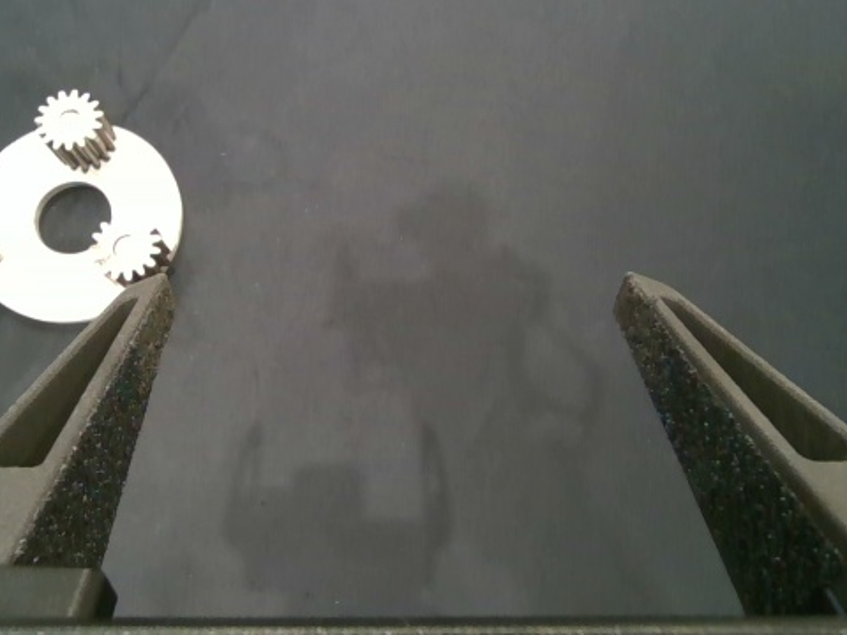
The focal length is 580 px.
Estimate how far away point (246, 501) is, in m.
0.338
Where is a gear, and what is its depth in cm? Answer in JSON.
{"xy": [73, 126], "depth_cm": 35.4}
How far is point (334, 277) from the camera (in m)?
0.370
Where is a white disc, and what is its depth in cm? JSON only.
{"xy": [53, 284], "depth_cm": 36.0}
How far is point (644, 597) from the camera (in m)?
0.332
